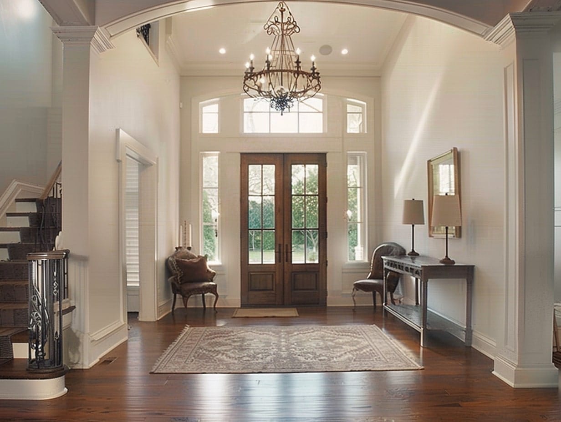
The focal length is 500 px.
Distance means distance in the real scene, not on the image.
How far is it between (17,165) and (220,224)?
3.13m

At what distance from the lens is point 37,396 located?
3.63m

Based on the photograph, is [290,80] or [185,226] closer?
[290,80]

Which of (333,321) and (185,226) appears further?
(185,226)

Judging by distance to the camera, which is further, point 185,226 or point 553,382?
point 185,226

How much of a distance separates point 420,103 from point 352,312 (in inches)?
125

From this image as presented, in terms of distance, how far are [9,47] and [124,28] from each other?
9.13 feet

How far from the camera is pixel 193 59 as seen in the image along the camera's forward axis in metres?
8.23

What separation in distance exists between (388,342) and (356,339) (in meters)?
0.35

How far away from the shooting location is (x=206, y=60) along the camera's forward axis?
27.0 feet

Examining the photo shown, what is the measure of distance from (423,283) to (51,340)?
351 cm

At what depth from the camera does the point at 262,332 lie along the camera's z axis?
5.96 m

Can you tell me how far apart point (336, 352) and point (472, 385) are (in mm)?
1443

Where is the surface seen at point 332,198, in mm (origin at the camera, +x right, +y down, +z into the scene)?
(864, -217, 8336)

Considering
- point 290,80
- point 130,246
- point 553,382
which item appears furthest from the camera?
point 130,246

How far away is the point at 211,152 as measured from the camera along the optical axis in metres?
8.38

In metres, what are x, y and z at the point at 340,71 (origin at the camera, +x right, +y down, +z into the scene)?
(1.01, -2.35, 8.41)

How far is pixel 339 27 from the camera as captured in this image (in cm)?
744

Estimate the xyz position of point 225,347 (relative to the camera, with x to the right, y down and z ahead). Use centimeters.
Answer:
(-57, 142, 519)

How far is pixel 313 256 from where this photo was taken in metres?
8.37

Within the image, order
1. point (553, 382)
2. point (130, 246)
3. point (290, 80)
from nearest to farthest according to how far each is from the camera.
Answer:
point (553, 382), point (290, 80), point (130, 246)

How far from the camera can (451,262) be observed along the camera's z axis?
17.0ft

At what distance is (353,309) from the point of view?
25.5 feet
